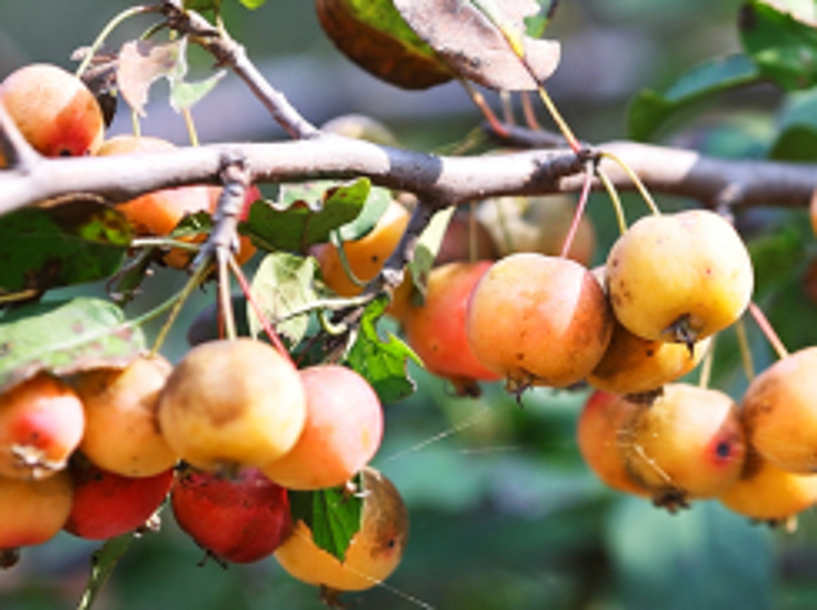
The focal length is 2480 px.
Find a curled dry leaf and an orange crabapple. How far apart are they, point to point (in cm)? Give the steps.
Curled dry leaf: at (471, 11), depth: about 36.9 cm
Orange crabapple: at (678, 278), depth: about 34.1 cm
Gap in the image plane: about 5.0 cm
Depth gap = 36.9 - 34.1 = 2.8 cm
Distance = sqrt(gap in the image plane^2 + depth gap^2) = sqrt(5.0^2 + 2.8^2) = 5.7 cm
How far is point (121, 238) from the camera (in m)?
0.342
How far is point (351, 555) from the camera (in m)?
0.355
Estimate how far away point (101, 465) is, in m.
0.333
